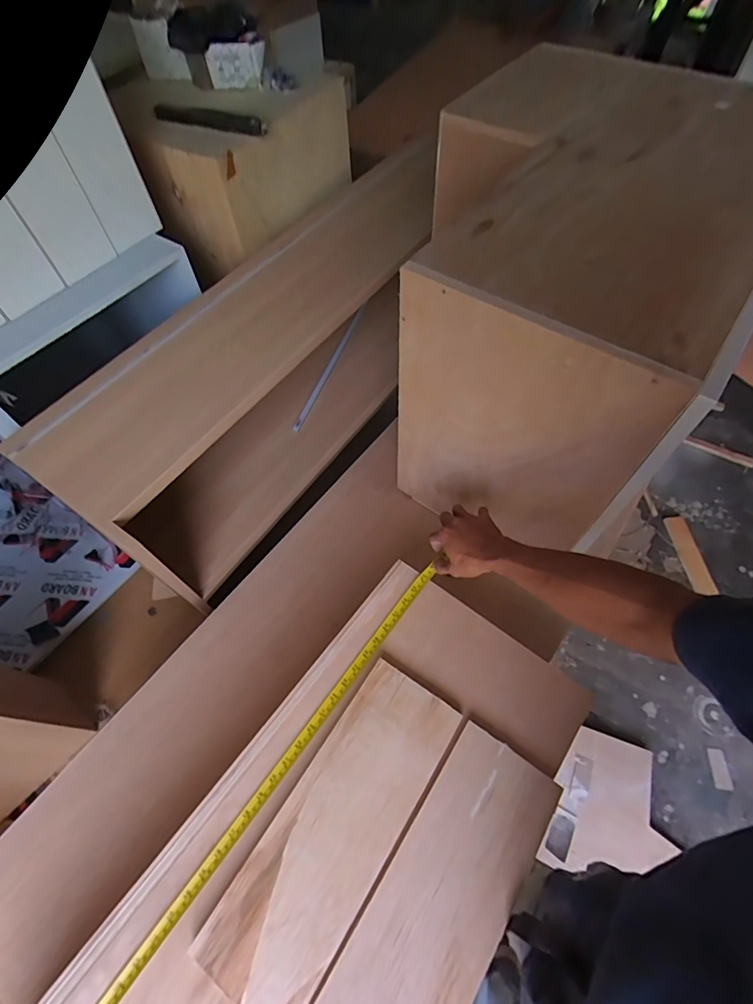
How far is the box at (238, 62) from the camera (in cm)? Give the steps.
Edges: (205, 61), (264, 61)
Physical span ≈ 15.5 cm
Apparent span = 264 - 205 = 59 px
Focal length ≈ 460 px
Depth = focal length * physical span / apparent span = 460 * 15.5 / 59 = 120.8 cm
